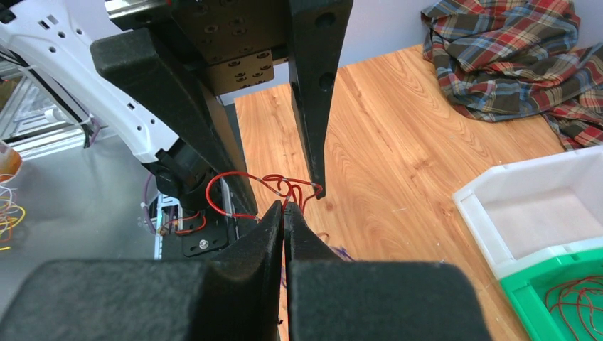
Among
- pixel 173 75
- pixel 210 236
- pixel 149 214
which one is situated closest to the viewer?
pixel 173 75

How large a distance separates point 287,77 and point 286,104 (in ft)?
0.33

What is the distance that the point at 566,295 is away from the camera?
0.35m

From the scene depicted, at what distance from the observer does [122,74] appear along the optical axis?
10.4cm

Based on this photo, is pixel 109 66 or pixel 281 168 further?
pixel 281 168

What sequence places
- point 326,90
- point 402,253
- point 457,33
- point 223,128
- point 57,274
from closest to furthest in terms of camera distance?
1. point 57,274
2. point 326,90
3. point 223,128
4. point 402,253
5. point 457,33

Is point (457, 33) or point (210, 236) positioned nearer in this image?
point (210, 236)

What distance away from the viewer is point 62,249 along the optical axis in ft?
1.68

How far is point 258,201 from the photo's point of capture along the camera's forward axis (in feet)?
1.67

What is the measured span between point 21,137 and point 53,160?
143 millimetres

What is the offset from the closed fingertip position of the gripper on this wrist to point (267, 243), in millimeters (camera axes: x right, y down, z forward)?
(-3, 3, -58)

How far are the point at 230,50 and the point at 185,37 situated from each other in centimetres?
2.1

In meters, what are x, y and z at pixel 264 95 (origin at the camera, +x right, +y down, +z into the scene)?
(-0.077, -0.164, 0.683)

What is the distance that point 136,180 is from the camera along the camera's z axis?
0.58 m

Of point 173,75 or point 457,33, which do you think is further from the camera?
point 457,33

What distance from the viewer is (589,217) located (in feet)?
1.32

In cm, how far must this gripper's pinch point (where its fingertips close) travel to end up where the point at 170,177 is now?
30.6

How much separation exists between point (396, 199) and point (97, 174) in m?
0.57

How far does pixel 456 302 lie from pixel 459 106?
60.9cm

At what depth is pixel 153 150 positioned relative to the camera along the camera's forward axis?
37.9 centimetres

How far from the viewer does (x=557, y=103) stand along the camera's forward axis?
50.8 centimetres

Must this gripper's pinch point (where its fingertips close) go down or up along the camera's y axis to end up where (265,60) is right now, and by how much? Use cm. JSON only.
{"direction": "up", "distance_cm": 7.6}

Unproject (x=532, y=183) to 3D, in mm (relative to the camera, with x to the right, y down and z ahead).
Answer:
(319, 20, 411)

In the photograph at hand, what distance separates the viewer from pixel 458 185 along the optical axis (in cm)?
46.8

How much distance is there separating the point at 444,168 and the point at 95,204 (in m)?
0.62

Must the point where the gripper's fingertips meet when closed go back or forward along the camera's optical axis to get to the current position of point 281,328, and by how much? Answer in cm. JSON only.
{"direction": "back", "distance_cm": 8.8}

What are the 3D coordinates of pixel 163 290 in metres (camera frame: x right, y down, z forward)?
(-0.014, 0.013, 0.031)
